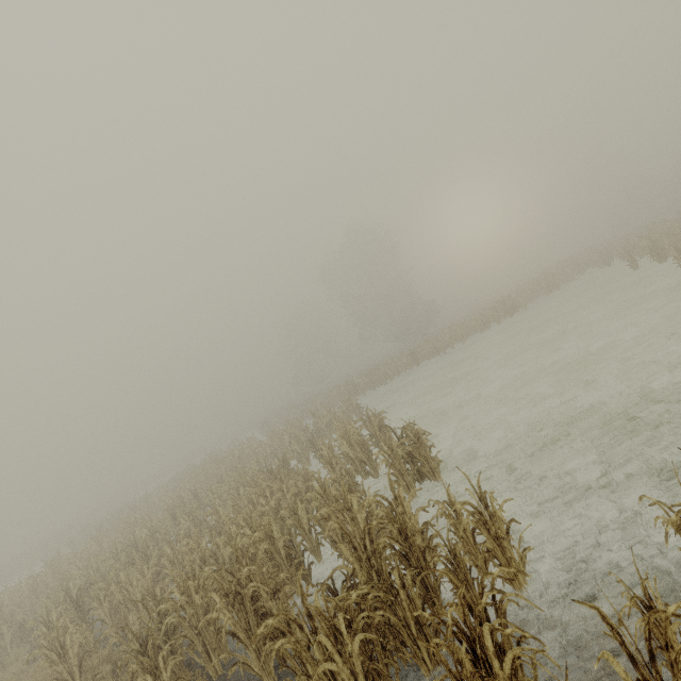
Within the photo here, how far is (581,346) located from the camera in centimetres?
1416

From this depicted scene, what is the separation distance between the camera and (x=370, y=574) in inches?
192

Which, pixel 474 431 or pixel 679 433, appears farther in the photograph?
pixel 474 431

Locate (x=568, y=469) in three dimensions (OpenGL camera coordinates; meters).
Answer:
(4.75, -2.69, -7.09)

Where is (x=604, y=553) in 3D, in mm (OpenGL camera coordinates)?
(3768, -3040, -4852)

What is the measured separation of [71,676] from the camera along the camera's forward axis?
277 inches

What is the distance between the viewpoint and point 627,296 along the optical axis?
17.9m

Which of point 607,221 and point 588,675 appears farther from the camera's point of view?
point 607,221

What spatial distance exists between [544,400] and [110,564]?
54.1 ft

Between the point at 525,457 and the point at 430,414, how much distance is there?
7265mm

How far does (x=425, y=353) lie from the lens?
30.6m

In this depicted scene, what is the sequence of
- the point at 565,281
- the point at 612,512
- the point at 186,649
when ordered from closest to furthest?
the point at 612,512, the point at 186,649, the point at 565,281

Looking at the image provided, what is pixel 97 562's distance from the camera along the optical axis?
12.6 m

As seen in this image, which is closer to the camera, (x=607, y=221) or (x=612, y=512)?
(x=612, y=512)

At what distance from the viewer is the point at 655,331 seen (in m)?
11.8

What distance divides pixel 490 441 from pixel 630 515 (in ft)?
16.0

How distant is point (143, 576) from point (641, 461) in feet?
43.0

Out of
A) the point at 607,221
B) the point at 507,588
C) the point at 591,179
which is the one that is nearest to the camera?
the point at 507,588

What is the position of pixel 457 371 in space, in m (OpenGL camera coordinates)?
(7.24, -1.95, -21.16)

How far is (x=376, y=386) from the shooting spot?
105 ft
